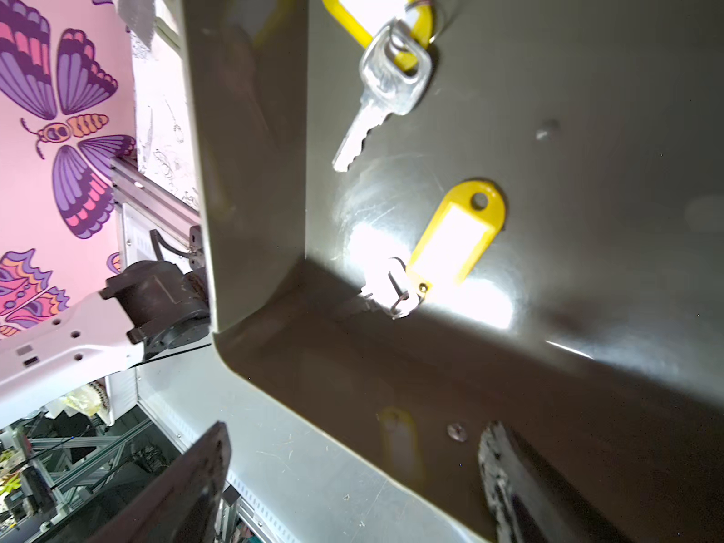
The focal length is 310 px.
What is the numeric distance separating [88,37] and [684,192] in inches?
25.02

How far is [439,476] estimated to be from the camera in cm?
10.0

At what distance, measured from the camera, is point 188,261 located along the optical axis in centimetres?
44.9

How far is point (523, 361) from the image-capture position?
12.0cm

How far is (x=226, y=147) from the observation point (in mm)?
104

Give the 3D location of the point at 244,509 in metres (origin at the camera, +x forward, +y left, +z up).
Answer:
(0.644, 0.246, -0.466)

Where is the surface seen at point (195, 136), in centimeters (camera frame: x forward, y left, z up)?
(9.4, 5.2, 3.9)

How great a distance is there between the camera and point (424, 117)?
110 millimetres

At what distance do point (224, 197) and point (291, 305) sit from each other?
6.3 cm

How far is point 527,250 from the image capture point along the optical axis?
108 mm

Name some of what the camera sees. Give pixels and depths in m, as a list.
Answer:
- drawer (635, 197): 0.090 m

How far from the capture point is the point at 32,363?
221mm

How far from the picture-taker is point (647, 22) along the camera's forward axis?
77 millimetres

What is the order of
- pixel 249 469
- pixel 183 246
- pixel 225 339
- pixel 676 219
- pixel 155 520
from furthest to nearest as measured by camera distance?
1. pixel 249 469
2. pixel 183 246
3. pixel 225 339
4. pixel 676 219
5. pixel 155 520

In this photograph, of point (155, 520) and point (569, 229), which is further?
point (569, 229)

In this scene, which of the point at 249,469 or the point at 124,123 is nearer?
the point at 124,123

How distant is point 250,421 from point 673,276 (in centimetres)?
57.2
